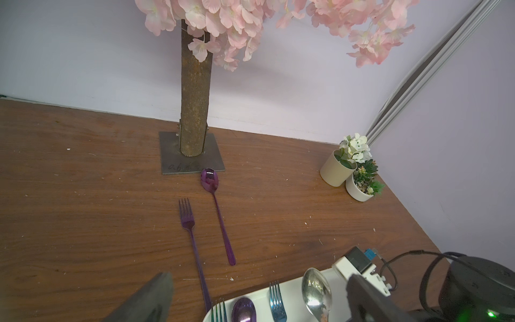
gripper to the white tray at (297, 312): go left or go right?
right
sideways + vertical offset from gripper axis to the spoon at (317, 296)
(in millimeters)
95 mm right, 206 mm down
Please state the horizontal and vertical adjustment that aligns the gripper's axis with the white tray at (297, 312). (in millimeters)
72 mm right, 267 mm down
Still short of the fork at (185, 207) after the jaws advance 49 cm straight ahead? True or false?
false
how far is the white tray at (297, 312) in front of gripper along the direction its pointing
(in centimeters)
about 12.5 cm
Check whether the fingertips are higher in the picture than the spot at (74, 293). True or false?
true
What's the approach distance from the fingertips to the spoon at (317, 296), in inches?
about 4.5 in
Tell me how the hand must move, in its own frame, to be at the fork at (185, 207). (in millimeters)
155 mm left, 144 mm down, 254 mm forward
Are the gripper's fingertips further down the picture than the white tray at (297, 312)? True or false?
false
